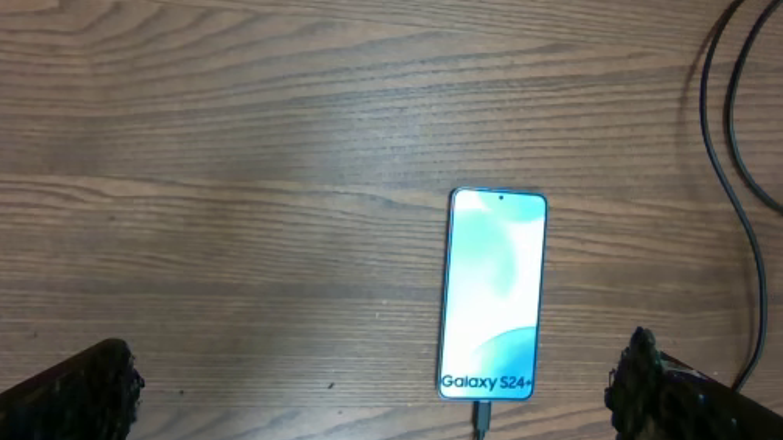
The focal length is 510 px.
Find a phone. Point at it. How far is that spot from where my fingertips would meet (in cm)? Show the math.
Where the fingertips would meet: pixel (378, 369), depth ≈ 9.5 cm
Phone: pixel (497, 223), depth ≈ 37.8 cm
Forward = object depth - fingertip depth = 37.8 - 9.5 = 28.3 cm
Right of the fingertips ≈ 8.6 cm
Down from the fingertips ≈ -0.9 cm
Distance = sqrt(forward^2 + right^2 + down^2) = sqrt(28.3^2 + 8.6^2 + (-0.9)^2) = 29.6 cm
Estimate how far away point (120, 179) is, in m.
0.346
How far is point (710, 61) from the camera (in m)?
0.405
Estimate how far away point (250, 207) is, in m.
0.360
